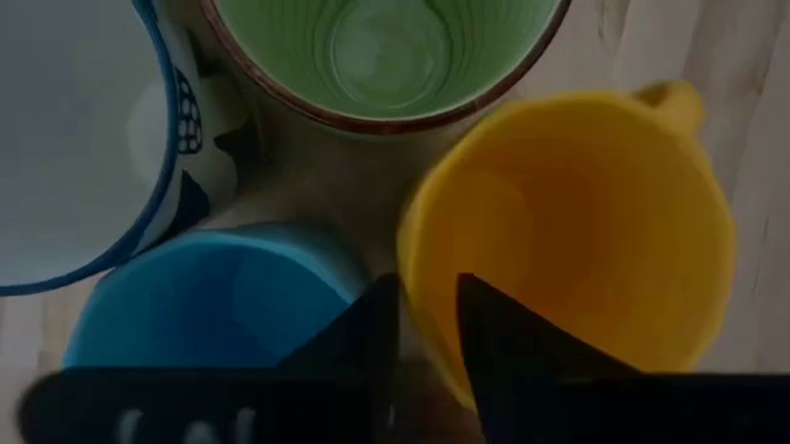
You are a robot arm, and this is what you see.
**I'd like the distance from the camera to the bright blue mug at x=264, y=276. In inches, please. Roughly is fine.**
About 8 in.

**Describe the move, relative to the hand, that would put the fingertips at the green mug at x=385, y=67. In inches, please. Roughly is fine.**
1 in left / 2 in up / 4 in forward.

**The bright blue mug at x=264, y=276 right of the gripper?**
No.

